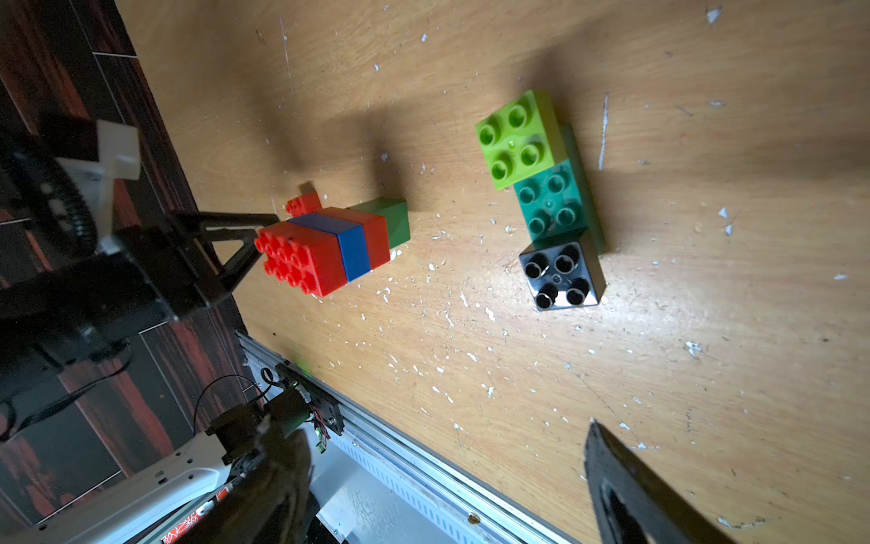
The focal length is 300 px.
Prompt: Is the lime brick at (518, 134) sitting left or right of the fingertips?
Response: right

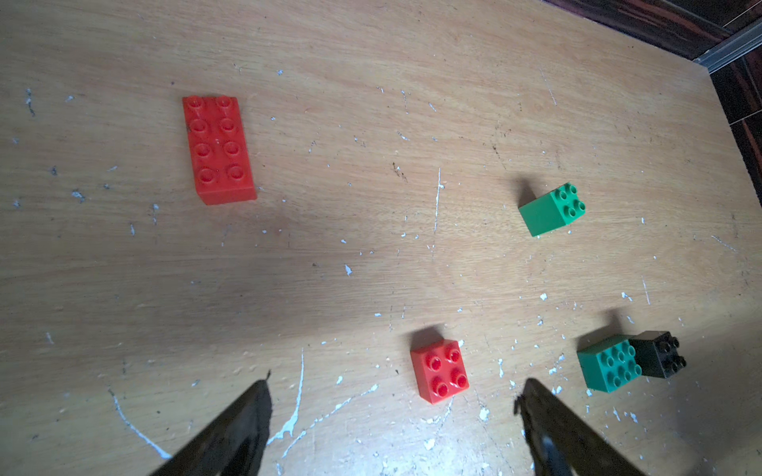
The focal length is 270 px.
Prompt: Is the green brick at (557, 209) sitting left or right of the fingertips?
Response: right

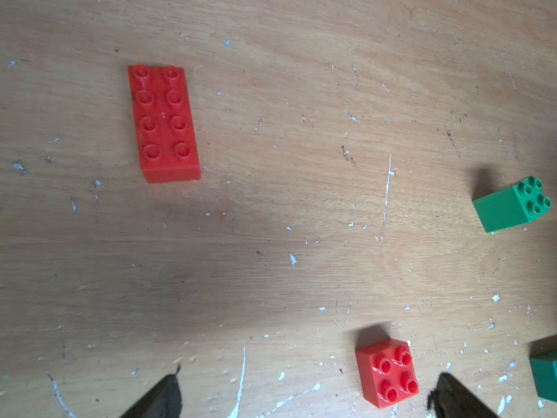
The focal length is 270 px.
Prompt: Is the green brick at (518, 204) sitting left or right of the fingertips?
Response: right

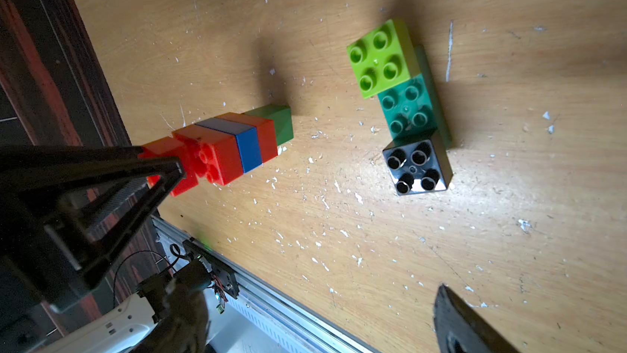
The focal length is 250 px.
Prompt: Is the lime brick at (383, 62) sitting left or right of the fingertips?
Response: right

